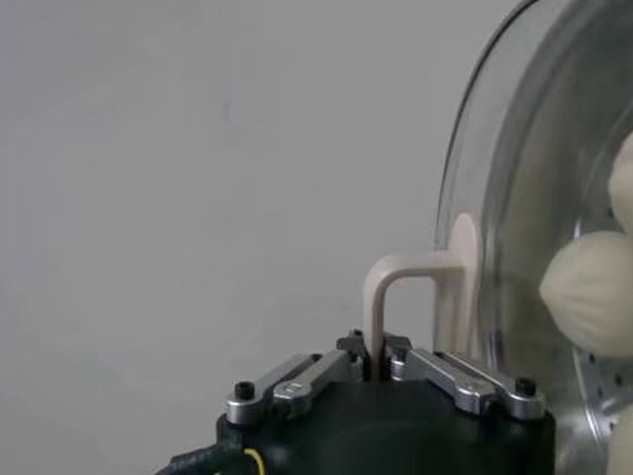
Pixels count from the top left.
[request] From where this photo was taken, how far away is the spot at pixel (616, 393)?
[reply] about 25.6cm
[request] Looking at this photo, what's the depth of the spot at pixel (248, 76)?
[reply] about 47.9cm
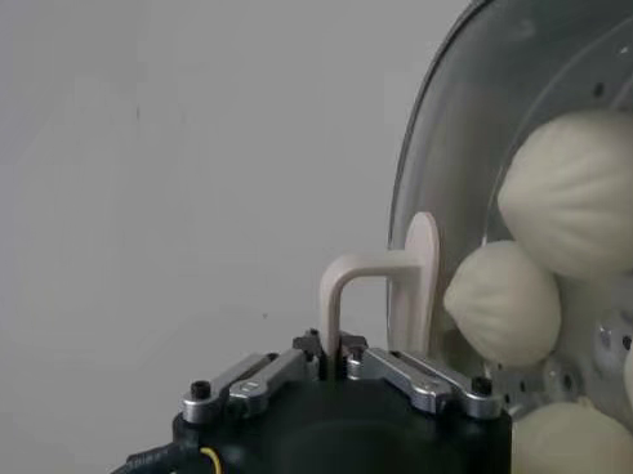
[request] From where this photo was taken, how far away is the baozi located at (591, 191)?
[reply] about 17.2cm
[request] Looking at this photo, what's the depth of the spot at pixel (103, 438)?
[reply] about 50.2cm
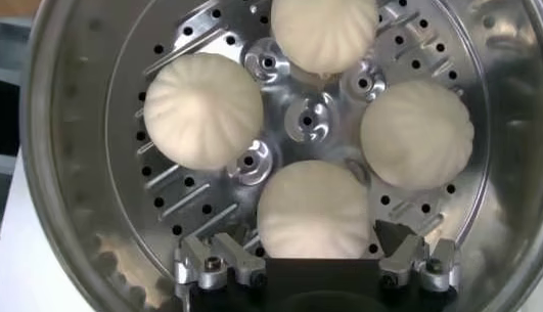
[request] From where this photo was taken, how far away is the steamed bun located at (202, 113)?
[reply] about 19.4cm
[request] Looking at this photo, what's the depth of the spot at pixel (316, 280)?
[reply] about 15.0cm
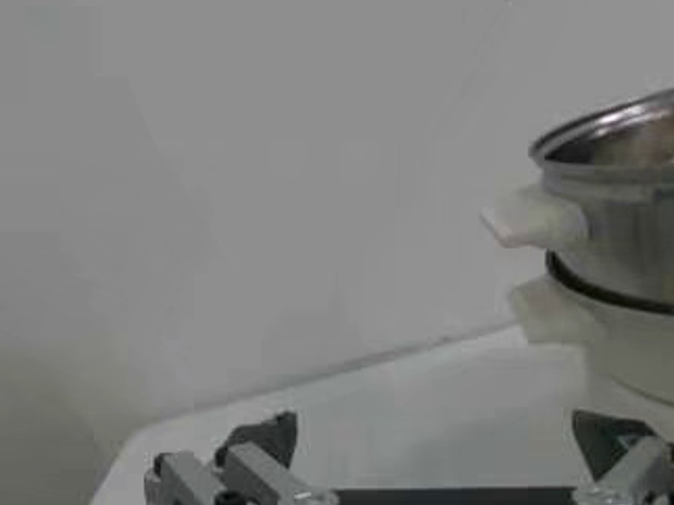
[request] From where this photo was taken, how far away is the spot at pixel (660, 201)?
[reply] about 29.7cm
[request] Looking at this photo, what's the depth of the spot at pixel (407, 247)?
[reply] about 70.4cm
